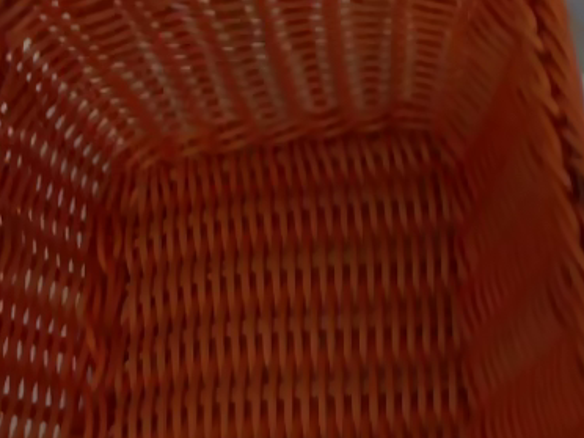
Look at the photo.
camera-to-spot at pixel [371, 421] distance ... 0.351 m
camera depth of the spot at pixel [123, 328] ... 0.389 m
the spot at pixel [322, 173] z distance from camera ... 0.405 m
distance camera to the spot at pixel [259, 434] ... 0.359 m
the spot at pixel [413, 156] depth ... 0.400 m
